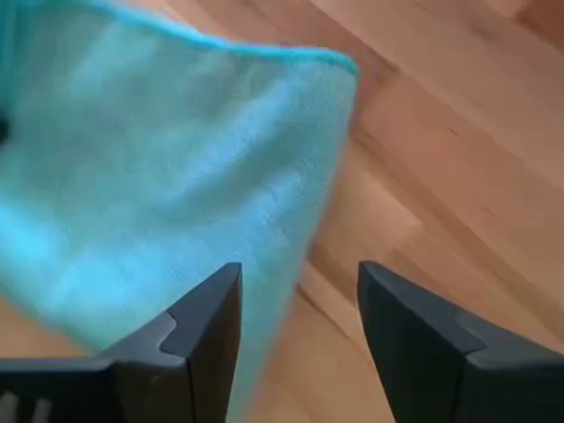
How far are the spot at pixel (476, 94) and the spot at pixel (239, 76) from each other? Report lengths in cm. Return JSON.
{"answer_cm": 10.4}
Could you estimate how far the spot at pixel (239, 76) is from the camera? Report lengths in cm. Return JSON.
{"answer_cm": 17.7}
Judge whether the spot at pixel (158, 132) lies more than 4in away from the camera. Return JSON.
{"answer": true}
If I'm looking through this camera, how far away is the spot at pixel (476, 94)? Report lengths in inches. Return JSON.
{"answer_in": 6.4}
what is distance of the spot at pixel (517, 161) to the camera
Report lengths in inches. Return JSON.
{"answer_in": 6.2}
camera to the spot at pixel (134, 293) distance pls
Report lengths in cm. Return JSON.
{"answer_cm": 17.1}
